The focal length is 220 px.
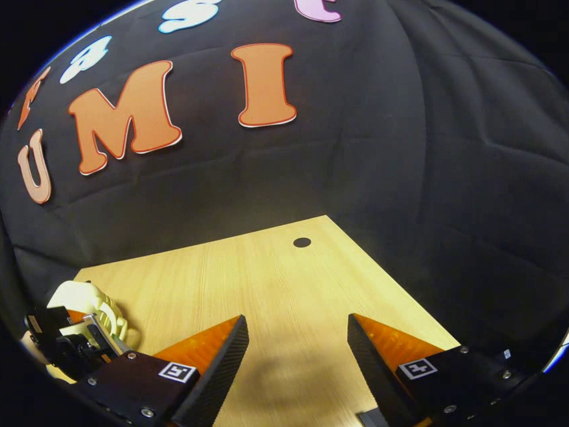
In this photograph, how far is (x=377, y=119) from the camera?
59.0cm

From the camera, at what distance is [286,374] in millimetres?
254

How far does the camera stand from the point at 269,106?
0.514 meters

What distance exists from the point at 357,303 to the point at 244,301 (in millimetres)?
243

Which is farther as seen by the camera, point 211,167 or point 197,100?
point 211,167

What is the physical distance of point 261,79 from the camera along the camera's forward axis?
46.4 centimetres

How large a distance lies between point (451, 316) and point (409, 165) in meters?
0.651

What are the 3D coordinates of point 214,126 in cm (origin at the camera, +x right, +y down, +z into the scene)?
(-18.4, -26.1, 50.6)

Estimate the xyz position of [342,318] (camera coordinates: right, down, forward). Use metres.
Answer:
(0.109, 0.224, 0.353)

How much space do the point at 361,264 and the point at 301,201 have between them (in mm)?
313

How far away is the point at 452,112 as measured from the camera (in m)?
0.383

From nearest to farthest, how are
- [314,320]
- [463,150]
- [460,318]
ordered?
[314,320]
[463,150]
[460,318]

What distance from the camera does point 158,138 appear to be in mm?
471

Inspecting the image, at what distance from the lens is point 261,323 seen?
0.368 metres

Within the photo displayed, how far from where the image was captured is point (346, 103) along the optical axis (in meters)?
0.551

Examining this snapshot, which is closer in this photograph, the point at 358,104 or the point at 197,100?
the point at 197,100

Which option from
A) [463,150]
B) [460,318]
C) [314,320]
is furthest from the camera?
[460,318]

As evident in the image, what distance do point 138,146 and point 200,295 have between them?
0.474 m

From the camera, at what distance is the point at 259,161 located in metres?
0.596

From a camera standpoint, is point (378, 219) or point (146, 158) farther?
point (378, 219)

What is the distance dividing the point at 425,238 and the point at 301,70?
0.697 m

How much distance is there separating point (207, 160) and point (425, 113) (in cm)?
63.1

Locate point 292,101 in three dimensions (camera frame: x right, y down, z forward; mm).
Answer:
(20, -349, 520)
